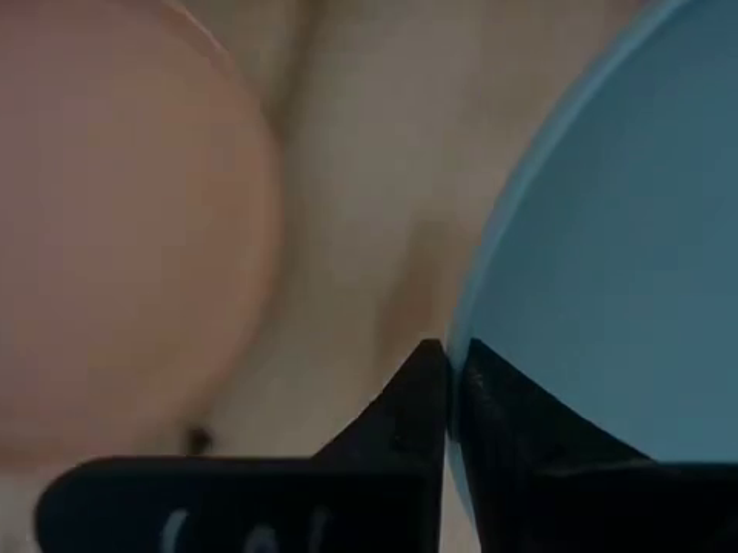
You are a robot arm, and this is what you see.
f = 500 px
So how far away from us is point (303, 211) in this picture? about 25.2 centimeters
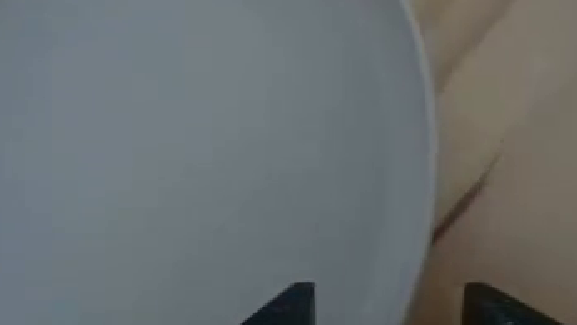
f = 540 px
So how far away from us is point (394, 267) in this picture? about 11.0 centimeters
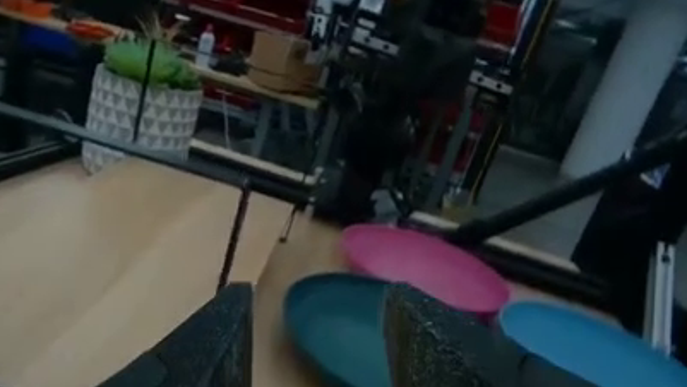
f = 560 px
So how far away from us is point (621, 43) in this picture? about 436.2 centimeters
